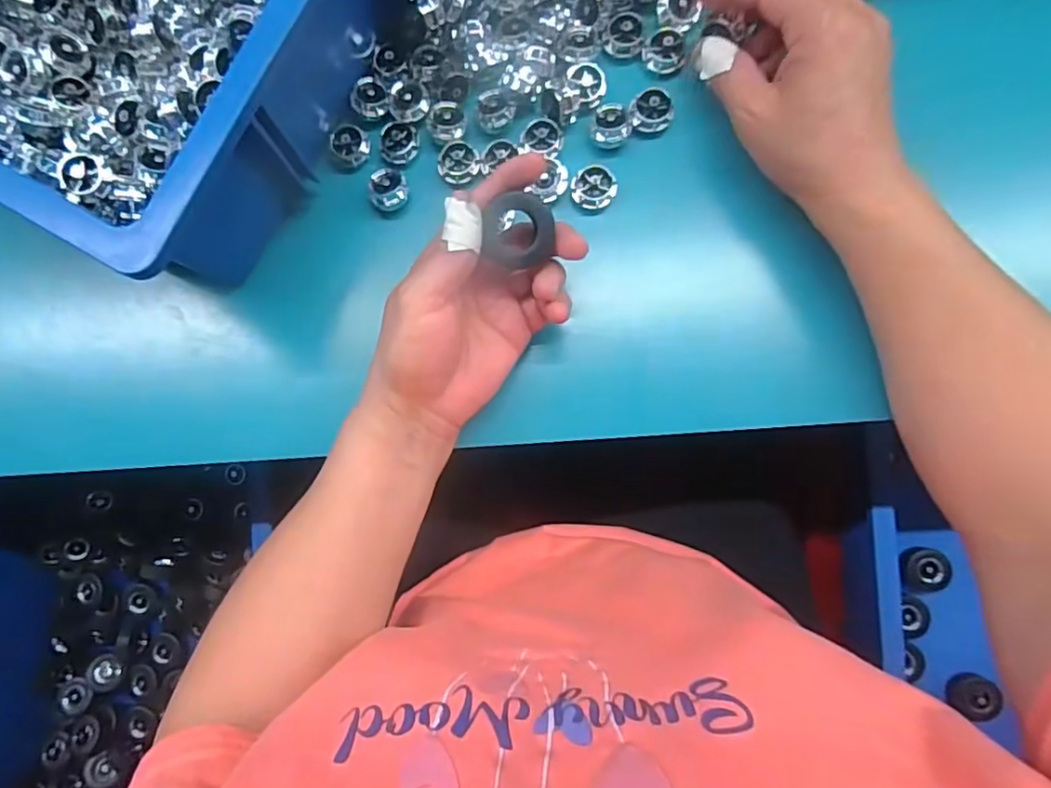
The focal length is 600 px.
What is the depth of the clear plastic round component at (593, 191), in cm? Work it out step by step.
Edge pixels: (593, 164), (593, 213)
True size ~ 2.8 cm
Size in the image = 213 - 164 = 49 px
Distance from the camera = focal length * true size / size in the image = 600 * 2.8 / 49 = 34.3 cm
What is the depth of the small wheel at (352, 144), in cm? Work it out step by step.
Edge pixels: (348, 124), (348, 170)
True size ~ 2.8 cm
Size in the image = 170 - 124 = 46 px
Distance from the camera = focal length * true size / size in the image = 600 * 2.8 / 46 = 36.5 cm
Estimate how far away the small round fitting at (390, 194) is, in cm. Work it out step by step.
Edge pixels: (388, 167), (388, 215)
True size ~ 2.9 cm
Size in the image = 215 - 167 = 48 px
Distance from the camera = focal length * true size / size in the image = 600 * 2.9 / 48 = 36.2 cm
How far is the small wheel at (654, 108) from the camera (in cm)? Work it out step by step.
Edge pixels: (652, 87), (652, 135)
True size ~ 2.8 cm
Size in the image = 135 - 87 = 48 px
Distance from the camera = focal length * true size / size in the image = 600 * 2.8 / 48 = 35.0 cm
